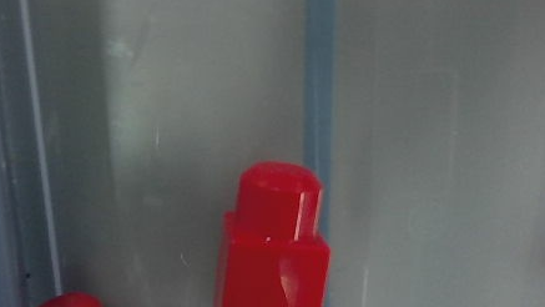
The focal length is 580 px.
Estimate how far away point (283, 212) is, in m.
0.171
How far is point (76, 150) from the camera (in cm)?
19.5
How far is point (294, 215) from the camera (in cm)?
17.1
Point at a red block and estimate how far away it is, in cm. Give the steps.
Position in the image: (276, 255)
Opposite edges: (221, 253), (327, 268)
Apparent size = √((327 − 221)² + (268 − 253)²) = 107 px
Actual size ≈ 3.2 cm
Depth = focal length × actual size ÷ apparent size = 580 × 3.2 ÷ 107 = 17.3 cm
